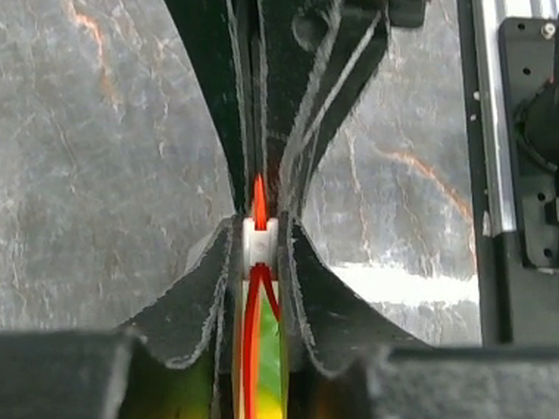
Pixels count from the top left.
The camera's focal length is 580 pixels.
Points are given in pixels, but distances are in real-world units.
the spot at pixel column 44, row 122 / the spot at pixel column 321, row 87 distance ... 32 centimeters.
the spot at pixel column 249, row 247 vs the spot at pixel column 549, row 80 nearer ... The spot at pixel column 249, row 247.
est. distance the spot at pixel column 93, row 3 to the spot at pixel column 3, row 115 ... 11 centimeters.
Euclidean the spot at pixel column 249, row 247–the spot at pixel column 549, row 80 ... 38 centimeters.
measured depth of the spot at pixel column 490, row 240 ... 42 centimeters.
